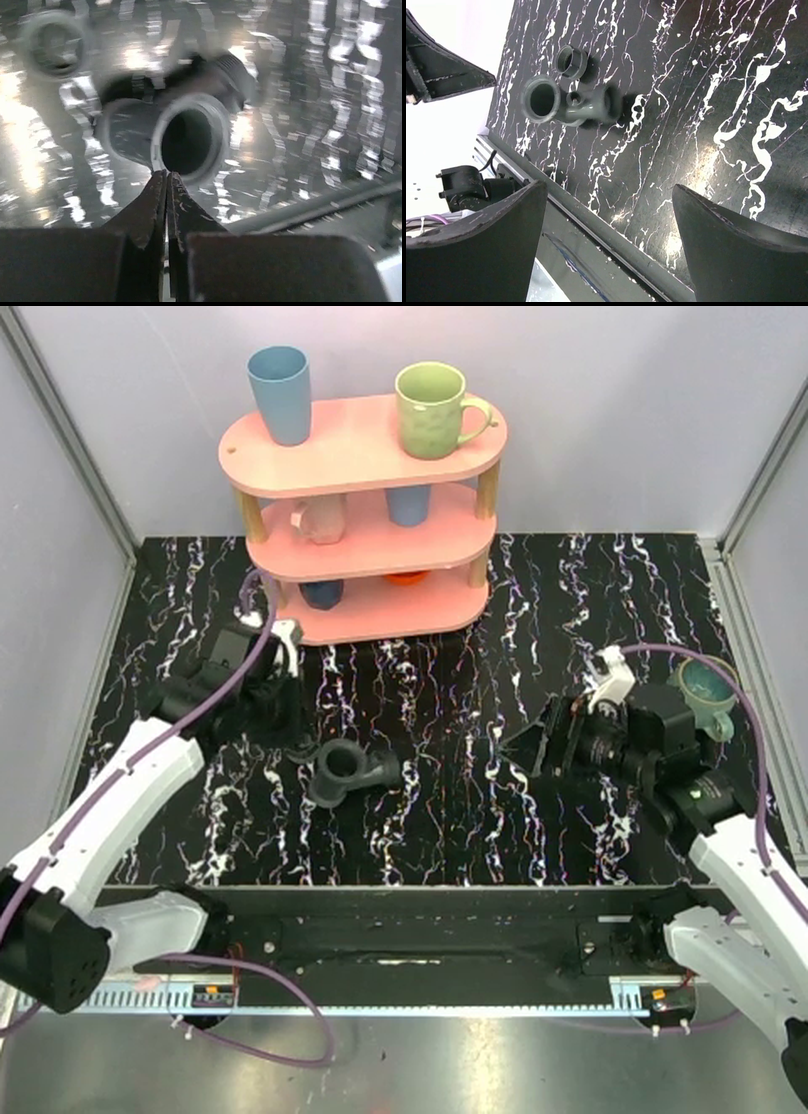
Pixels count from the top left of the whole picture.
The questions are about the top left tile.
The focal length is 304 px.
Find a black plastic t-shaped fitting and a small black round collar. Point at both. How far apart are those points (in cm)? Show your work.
Black plastic t-shaped fitting: at (137, 121), depth ≈ 23.3 cm
Small black round collar: at (54, 43), depth ≈ 25.4 cm
Difference in the image plane ≈ 9.9 cm
Depth difference = 25.4 - 23.3 = 2.1 cm
Straight-line distance = √(difference in the image plane² + depth difference²) = √(9.9² + 2.1²) = 10.1 cm
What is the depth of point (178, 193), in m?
0.108
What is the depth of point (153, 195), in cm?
10.5
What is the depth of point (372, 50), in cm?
35.5
